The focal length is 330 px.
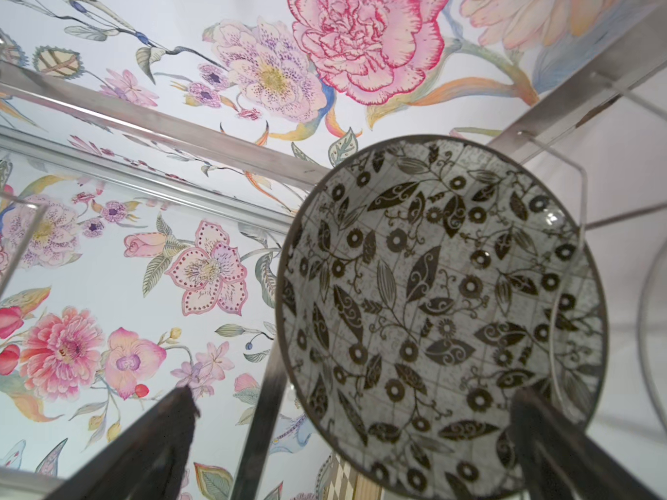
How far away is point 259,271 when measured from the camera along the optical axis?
2.131ft

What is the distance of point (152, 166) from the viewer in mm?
594

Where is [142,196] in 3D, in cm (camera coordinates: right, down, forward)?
(-36.5, -9.9, 63.8)

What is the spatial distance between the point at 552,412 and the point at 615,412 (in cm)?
9.5

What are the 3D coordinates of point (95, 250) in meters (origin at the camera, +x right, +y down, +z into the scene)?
(-0.423, -0.003, 0.606)

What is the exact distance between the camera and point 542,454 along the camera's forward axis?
0.264ft

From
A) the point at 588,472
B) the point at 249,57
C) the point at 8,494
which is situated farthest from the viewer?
the point at 249,57

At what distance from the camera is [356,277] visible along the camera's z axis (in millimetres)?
154

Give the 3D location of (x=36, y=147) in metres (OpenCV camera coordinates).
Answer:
(-0.531, -0.173, 0.598)

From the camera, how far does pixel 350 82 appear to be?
0.299 metres

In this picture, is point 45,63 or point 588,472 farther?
point 45,63

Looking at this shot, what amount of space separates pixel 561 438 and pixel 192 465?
635 mm

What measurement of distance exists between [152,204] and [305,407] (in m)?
0.642

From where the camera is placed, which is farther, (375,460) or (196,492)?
(196,492)

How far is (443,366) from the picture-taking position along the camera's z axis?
0.146m

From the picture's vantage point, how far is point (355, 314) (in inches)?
5.88

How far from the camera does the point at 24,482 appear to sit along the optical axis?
5.63 inches

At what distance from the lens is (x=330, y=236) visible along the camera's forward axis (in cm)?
14.2

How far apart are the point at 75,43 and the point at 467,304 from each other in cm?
46.3

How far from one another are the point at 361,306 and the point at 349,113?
24.6cm

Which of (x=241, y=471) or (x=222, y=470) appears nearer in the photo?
(x=241, y=471)

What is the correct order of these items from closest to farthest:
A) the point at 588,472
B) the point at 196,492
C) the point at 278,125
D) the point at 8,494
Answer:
1. the point at 588,472
2. the point at 8,494
3. the point at 278,125
4. the point at 196,492

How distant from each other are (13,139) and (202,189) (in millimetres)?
328
